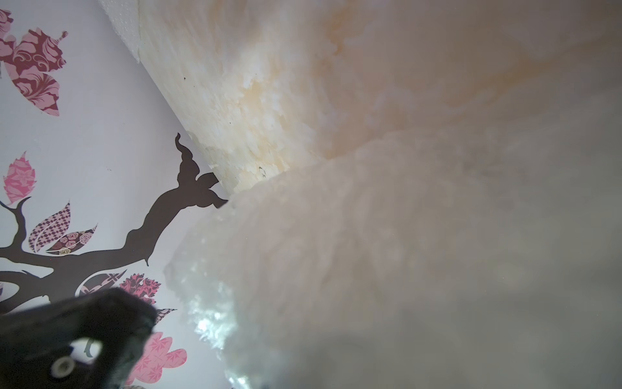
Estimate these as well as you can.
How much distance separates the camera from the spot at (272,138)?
roughly 18.5 cm
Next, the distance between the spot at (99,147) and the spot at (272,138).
roughly 45.0 cm
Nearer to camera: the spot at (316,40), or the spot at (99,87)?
the spot at (316,40)
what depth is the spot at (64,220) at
roughly 40.7 cm
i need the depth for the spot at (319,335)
roughly 6.3 cm
